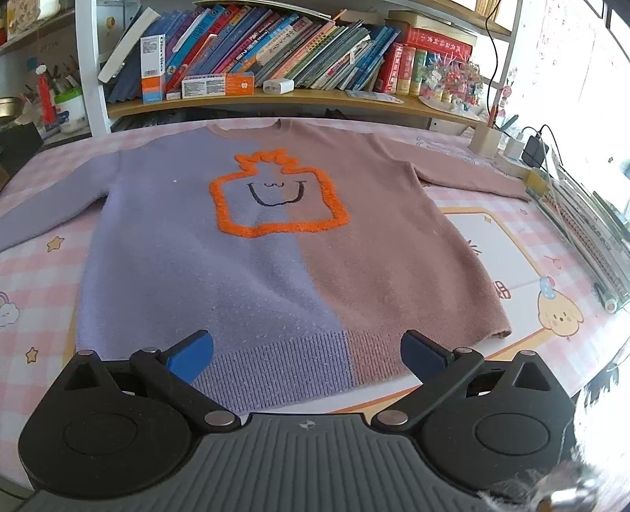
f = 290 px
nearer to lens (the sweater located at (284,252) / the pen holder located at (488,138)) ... sweater
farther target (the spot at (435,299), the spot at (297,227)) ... spot at (297,227)
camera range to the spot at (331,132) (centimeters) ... 46.0
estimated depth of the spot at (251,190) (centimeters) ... 31.6
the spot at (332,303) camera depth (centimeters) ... 22.2
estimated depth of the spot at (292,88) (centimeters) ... 53.6
